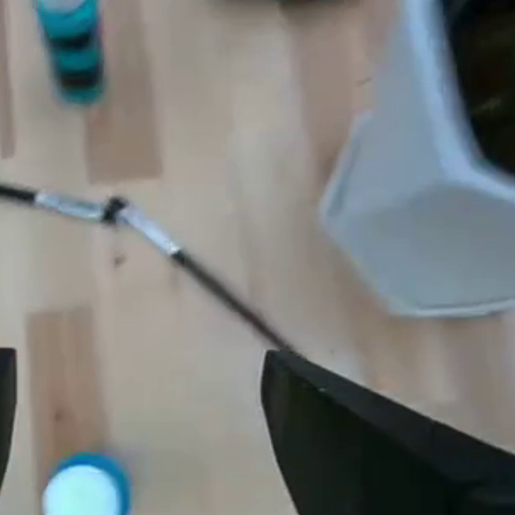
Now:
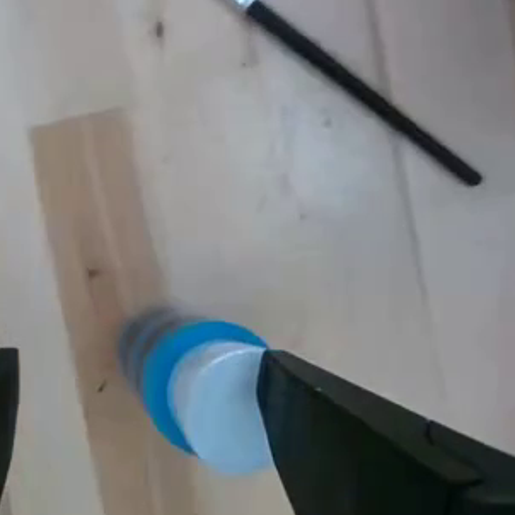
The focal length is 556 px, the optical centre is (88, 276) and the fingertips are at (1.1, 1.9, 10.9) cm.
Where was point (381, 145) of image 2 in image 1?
[255, 347]
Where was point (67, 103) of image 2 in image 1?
[52, 299]
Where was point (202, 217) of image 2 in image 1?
[136, 387]
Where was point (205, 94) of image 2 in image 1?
[144, 304]
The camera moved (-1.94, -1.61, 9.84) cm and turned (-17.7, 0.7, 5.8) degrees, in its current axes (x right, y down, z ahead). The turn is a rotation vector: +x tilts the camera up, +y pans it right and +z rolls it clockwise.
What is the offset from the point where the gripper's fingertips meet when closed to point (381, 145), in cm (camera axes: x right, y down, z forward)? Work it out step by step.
In image 1: (255, 347)
Lens distortion: small
Corrected for the turn = (255, 347) rotated by (17.7, -0.7, -5.8) degrees = (247, 157)
Disparity in x = 247 - 381 = -134 px
Pixels from centre = 247 - 88 = 159 px
Depth = (focal length * move right - pixels from centre * move ahead) / disparity = (556 * (-1.94) - 159 * 9.84) / (-134) = (-1078.64 - 1564.56) / (-134) = -2643.2 / (-134) = 19.7 cm
Right of the camera = (x - centre x) * depth / focal length = (381 - 88) * 19.7 / 556 = 10.4 cm
Down from the camera = (y - centre y) * depth / focal length = (145 - 276) * 19.7 / 556 = -4.6 cm
From the fingertips = (right, down, depth) - fingertips = (10.4, -4.6, 19.7) - (1.1, 1.9, 10.9) = (9.3, -6.5, 8.8) cm
If I closed now, would that point be between the fingertips? no
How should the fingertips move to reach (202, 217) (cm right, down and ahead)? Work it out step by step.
In image 1: (136, 387)
Lens distortion: small
Corrected for the turn = (136, 387) rotated by (17.7, -0.7, -5.8) degrees = (131, 209)
Disparity in x = 131 - 202 = -71 px
Pixels from centre = 131 - 88 = 43 px
Depth = (focal length * move right - pixels from centre * move ahead) / disparity = (556 * (-1.94) - 43 * 9.84) / (-71) = (-1078.64 - 423.12) / (-71) = -1501.76 / (-71) = 21.2 cm
Right of the camera = (x - centre x) * depth / focal length = (202 - 88) * 21.2 / 556 = 4.3 cm
Down from the camera = (y - centre y) * depth / focal length = (217 - 276) * 21.2 / 556 = -2.2 cm
From the fingertips = (right, down, depth) - fingertips = (4.3, -2.2, 21.2) - (1.1, 1.9, 10.9) = (3.2, -4.1, 10.3) cm
If I closed now, would that point be between the fingertips? no
